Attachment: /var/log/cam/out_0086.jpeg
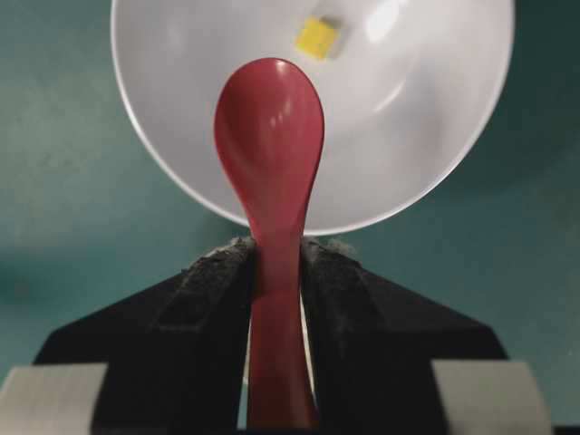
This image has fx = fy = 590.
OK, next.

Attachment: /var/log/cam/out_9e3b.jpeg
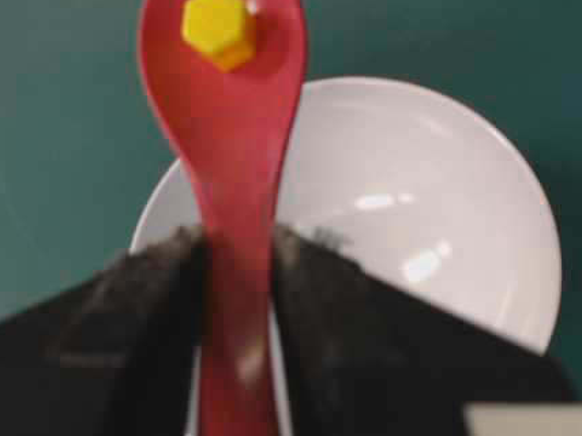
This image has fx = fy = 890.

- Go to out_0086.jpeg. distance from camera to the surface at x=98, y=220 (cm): 32.8
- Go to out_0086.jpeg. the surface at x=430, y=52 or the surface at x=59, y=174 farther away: surface at x=59, y=174
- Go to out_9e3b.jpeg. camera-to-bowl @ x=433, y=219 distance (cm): 33.9
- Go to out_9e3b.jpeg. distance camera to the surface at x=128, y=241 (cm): 39.3
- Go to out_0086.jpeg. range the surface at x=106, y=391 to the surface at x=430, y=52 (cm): 20.2
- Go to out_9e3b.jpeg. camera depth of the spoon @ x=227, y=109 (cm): 17.1
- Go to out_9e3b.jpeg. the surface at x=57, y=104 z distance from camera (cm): 43.3
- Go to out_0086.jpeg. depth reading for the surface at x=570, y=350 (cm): 28.0
